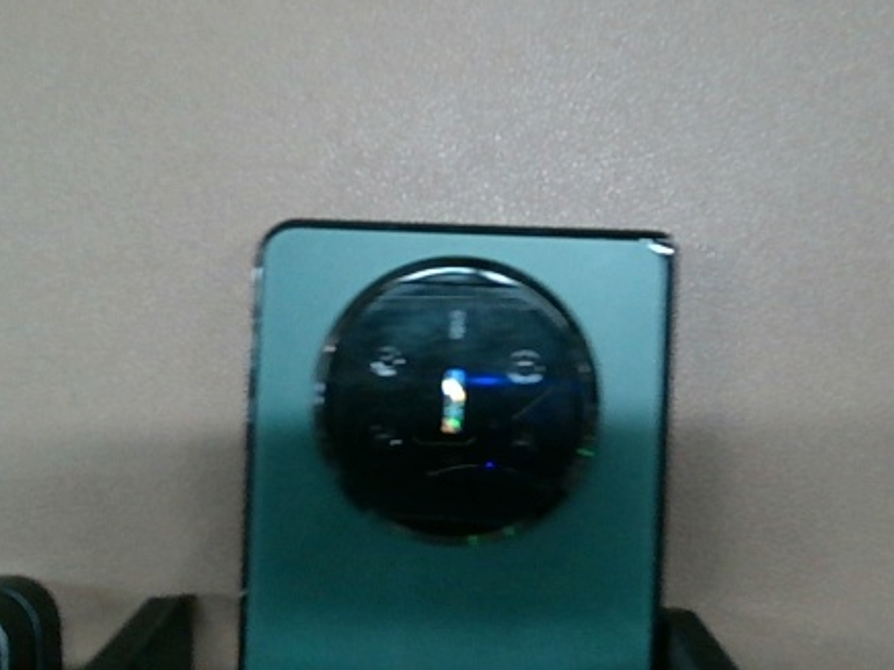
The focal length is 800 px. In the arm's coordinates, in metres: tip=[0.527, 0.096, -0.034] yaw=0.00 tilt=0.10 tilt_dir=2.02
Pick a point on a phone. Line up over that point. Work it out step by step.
Phone: at (457, 381)
Going straight down, the gripper lands at: (424, 618)
Offset right in the image ≈ 0.011 m
Offset up in the image ≈ 0.053 m
Image right, in the arm's axes = (cos(yaw), sin(yaw)) = (cos(0.00), sin(0.00)) = (1.000, 0.000)
Image up, in the arm's axes = (-sin(yaw), cos(yaw)) = (0.000, 1.000)
Move = offset right * image right + offset up * image up = 0.011 * (1.000, 0.000) + 0.053 * (0.000, 1.000) = (0.011, 0.053) m
Target = tip + move = (0.527, 0.096) + (0.011, 0.053) = (0.538, 0.149) m
Length of the move = sqrt(0.011^2 + 0.053^2) = 0.054 m
Lined up to begin with (within 0.02 m)? 0.054 >= 0.02, so no
